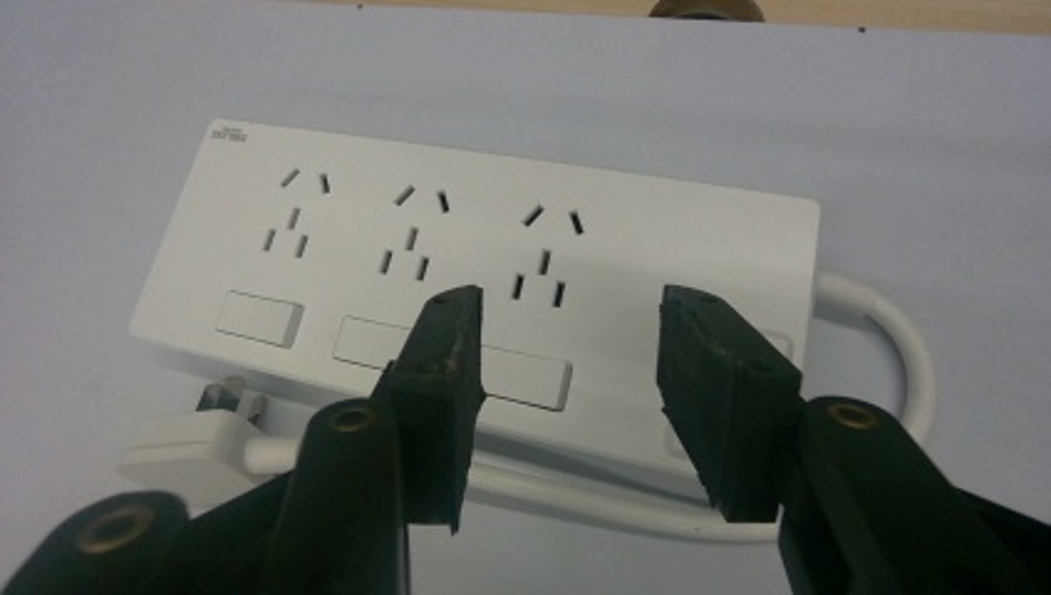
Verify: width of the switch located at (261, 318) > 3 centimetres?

No.

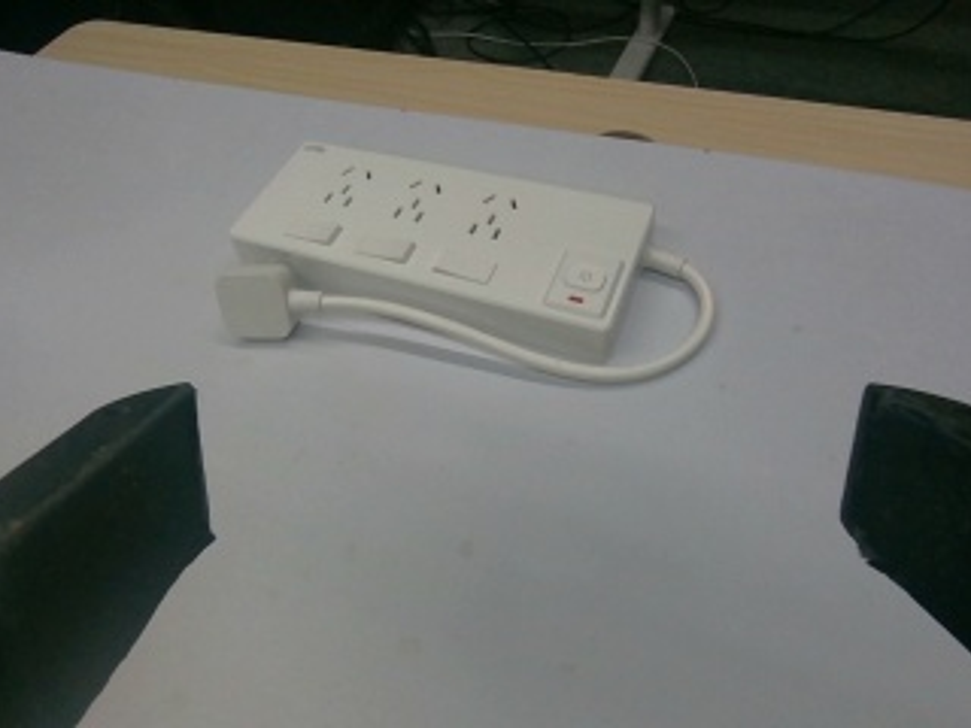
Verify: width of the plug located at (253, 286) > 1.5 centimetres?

Yes.

